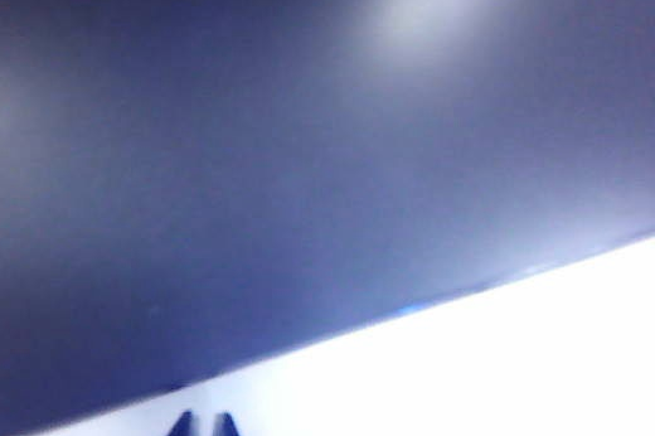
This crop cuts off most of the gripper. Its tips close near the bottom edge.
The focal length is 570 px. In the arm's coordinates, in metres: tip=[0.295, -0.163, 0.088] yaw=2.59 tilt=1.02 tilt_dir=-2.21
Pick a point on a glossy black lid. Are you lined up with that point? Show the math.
Glossy black lid: pixel (228, 137)
Spot straight below the gripper: (206, 418)
Gap right in the image ≈ 0.000 m
Gap up in the image ≈ 0.046 m
Image right, in the arm's axes = (cos(yaw), sin(yaw)) = (cos(2.59), sin(2.59)) = (-0.852, 0.524)
Image up, in the arm's axes = (-sin(yaw), cos(yaw)) = (-0.524, -0.852)
Move = gap right × image right + gap up × image up = 0.000 × (-0.852, 0.524) + 0.046 × (-0.524, -0.852) = (-0.024, -0.039) m
Target = tip + move = (0.295, -0.163) + (-0.024, -0.039) = (0.271, -0.202) m
Length of the move = √((-0.024)² + (-0.039)²) = 0.046 m
Lined up (within 0.02 m)? 0.046 ≥ 0.02, so no
